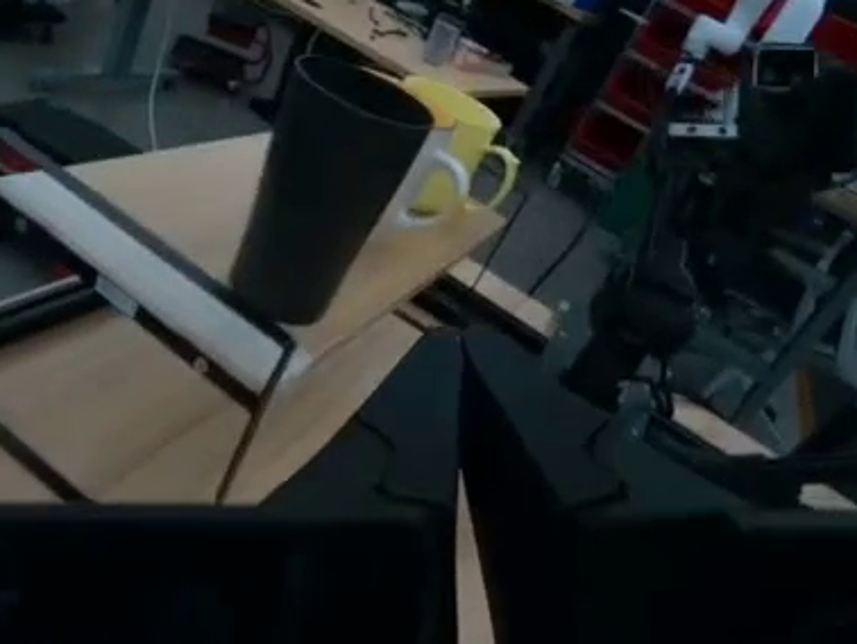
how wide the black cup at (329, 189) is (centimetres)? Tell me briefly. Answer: The estimated width of the black cup at (329, 189) is 6.2 cm.
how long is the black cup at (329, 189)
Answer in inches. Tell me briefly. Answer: End to end, the black cup at (329, 189) spans about 5.5 in.
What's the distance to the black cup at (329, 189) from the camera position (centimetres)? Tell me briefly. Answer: The camera sees the black cup at (329, 189) at a depth of 36.0 cm.
